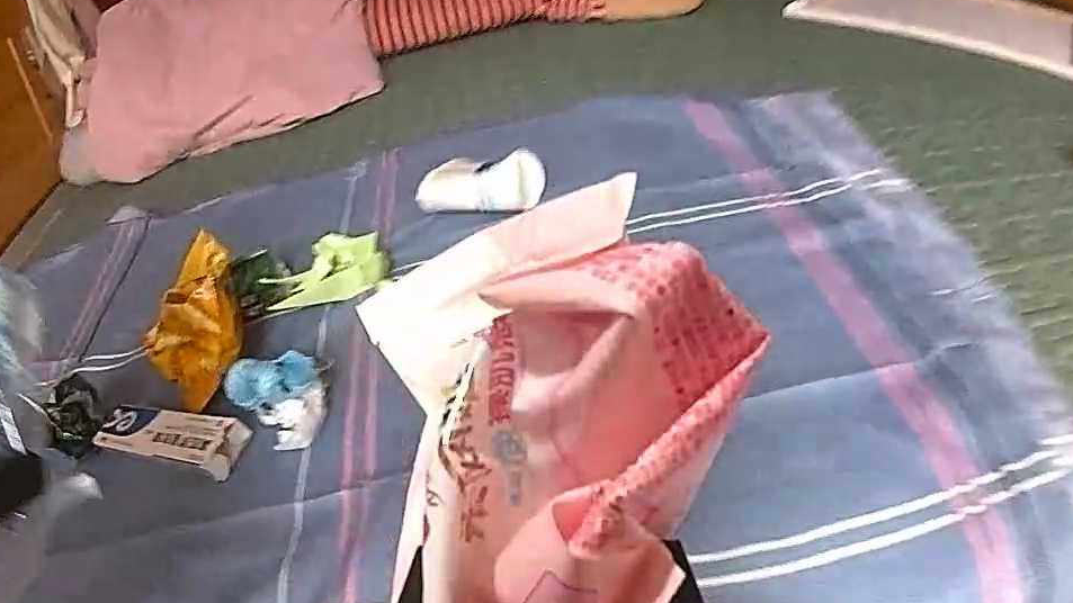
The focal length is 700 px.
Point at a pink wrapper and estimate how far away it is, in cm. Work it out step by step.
Position in the image: (565, 448)
Edge pixels: (423, 502), (679, 586)
Size in pixels = √((679 − 423)² + (586 − 502)²) = 269 px
Real size ≈ 3.9 cm
Depth = focal length × real size ÷ size in pixels = 700 × 3.9 ÷ 269 = 10.1 cm
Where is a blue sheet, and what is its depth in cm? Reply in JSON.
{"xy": [847, 448], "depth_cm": 35.4}
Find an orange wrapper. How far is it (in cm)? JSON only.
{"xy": [194, 324], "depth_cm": 44.9}
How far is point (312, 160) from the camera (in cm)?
79.0
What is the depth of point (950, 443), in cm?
34.0
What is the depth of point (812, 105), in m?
0.660
